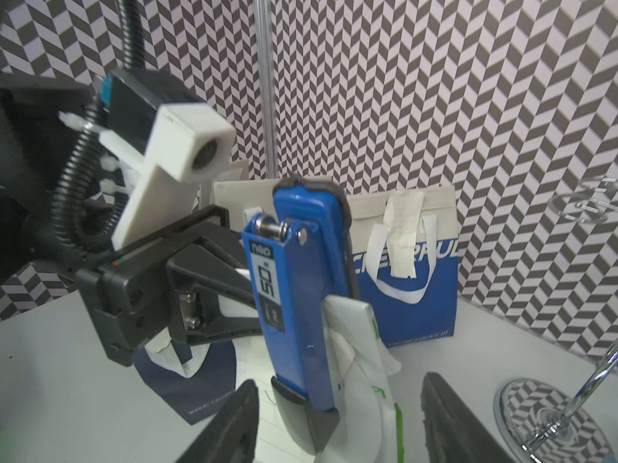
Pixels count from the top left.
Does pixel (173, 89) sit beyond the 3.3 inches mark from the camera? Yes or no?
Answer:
yes
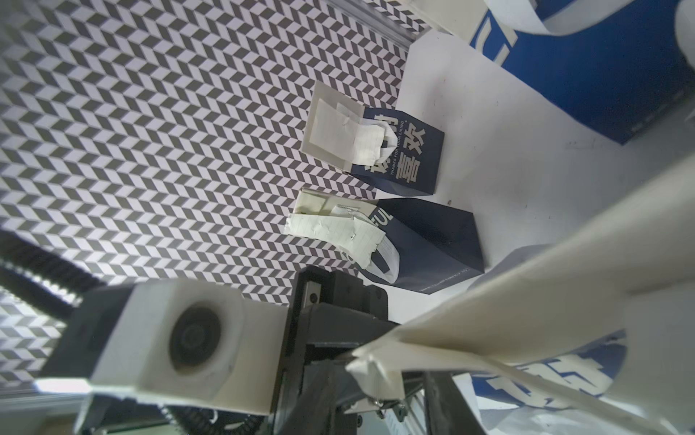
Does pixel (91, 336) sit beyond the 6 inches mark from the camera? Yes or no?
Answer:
no
